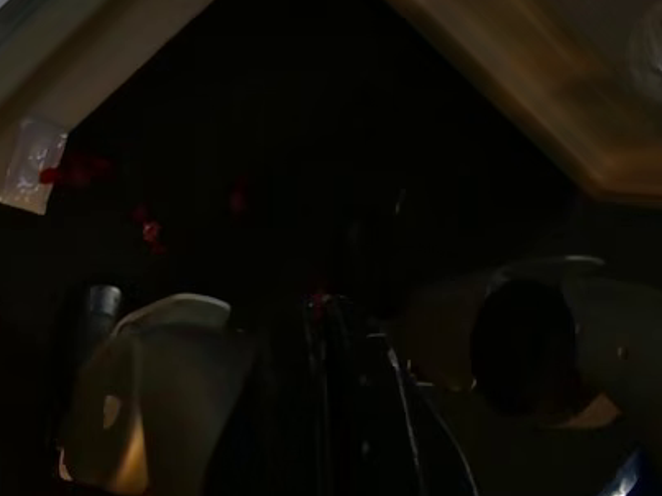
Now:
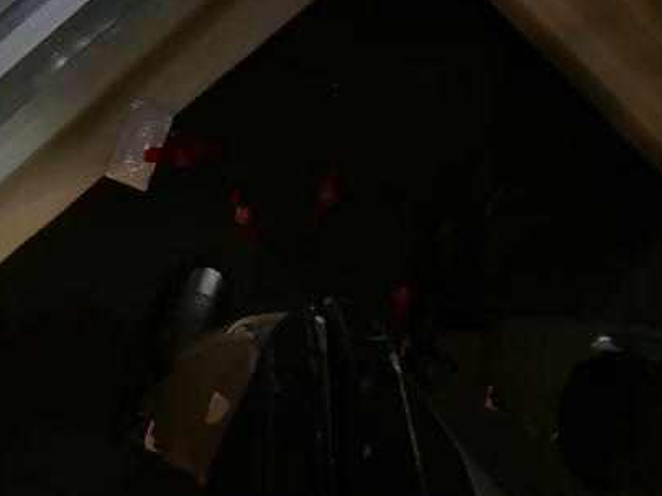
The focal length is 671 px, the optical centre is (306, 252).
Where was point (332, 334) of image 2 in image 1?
on the gripper
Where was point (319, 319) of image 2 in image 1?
on the gripper
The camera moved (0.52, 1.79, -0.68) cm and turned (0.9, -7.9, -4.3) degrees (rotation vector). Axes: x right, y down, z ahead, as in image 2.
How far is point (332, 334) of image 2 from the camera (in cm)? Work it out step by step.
Match in image 1: it moves with the camera, so can't triangulate
Depth by eye ~ 9.3 cm
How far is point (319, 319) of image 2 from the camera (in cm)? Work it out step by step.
Match in image 1: it moves with the camera, so can't triangulate
Depth by eye ~ 9.8 cm
